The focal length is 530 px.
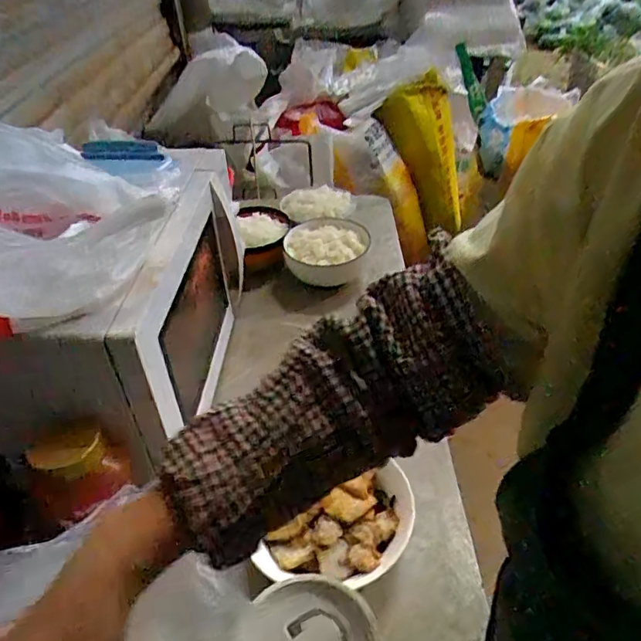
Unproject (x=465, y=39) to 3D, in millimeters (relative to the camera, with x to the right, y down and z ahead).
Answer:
(573, -1115, 2085)

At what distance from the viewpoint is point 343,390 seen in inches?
12.66

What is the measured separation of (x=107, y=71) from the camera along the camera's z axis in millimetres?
1570

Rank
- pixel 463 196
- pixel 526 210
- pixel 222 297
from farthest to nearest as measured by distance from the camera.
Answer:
pixel 463 196 > pixel 222 297 > pixel 526 210

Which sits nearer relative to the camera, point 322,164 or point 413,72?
point 322,164

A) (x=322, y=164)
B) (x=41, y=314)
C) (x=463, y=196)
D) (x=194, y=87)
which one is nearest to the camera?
(x=41, y=314)

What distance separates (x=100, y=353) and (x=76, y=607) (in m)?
0.270

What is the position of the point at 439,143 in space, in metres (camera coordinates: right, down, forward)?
(0.467, -0.694, 2.060)

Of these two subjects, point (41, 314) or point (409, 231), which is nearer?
point (41, 314)

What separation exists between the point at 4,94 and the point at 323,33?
4.699 ft

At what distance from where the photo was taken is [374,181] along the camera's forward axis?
1920mm

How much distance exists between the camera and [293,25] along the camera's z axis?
2.028m

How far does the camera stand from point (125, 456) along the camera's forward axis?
0.552 meters

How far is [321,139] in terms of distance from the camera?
189.0 cm

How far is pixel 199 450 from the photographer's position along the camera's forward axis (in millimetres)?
299

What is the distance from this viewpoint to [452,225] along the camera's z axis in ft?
7.579

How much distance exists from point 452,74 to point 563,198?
6.656ft

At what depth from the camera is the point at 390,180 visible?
1945mm

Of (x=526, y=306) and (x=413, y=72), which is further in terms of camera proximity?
(x=413, y=72)

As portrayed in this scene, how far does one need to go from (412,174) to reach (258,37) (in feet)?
2.425

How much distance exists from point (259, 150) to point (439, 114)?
2.341ft

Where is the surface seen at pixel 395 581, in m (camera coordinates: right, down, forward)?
(0.076, 0.267, 0.540)

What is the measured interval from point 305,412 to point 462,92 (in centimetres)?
209.1
